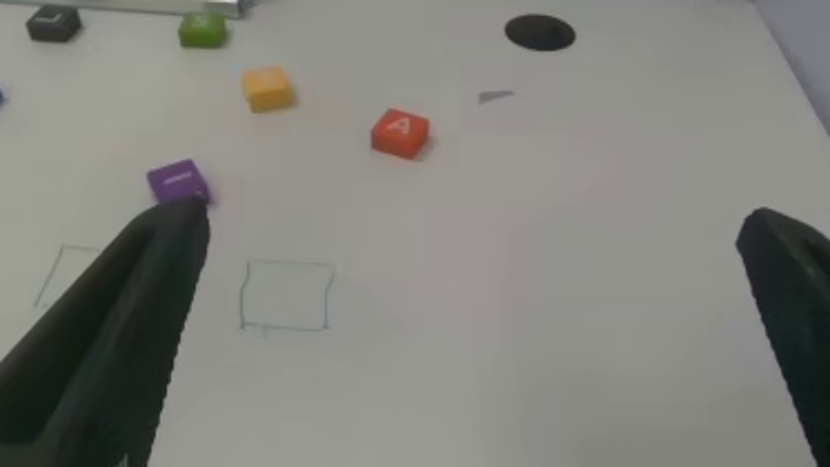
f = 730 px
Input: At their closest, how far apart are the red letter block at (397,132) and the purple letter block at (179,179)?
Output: 11 cm
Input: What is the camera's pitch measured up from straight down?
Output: 45 degrees
